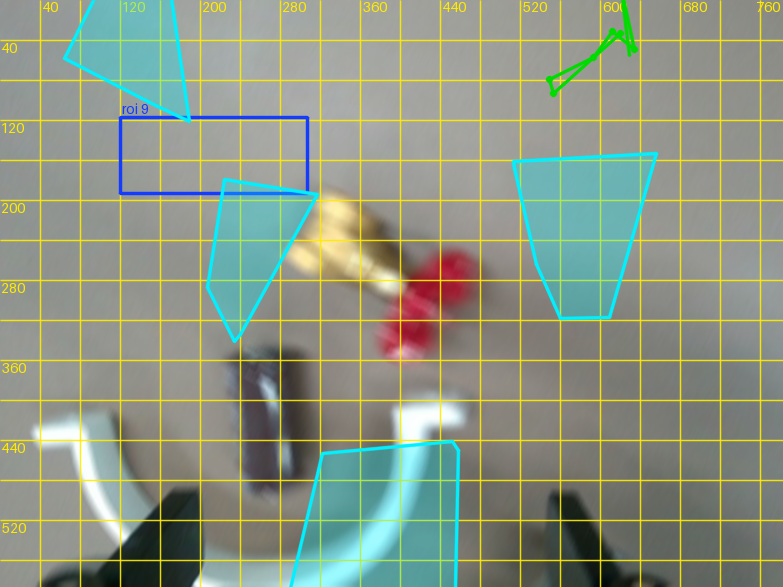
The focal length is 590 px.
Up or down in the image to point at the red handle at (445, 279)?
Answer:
up
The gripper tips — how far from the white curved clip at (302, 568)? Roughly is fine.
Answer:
around 14 centimetres
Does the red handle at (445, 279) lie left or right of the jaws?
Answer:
right
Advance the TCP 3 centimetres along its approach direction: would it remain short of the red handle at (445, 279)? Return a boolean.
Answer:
true
